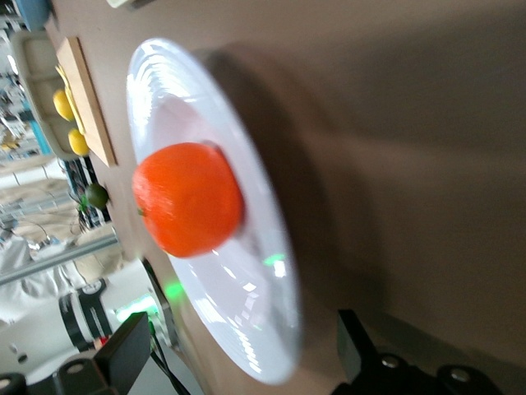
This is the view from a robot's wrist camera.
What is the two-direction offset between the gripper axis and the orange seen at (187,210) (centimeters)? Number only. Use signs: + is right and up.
[-3.1, 5.2]

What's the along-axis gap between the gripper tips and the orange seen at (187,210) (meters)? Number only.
0.017

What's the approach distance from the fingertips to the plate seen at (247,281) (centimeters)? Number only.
5.6

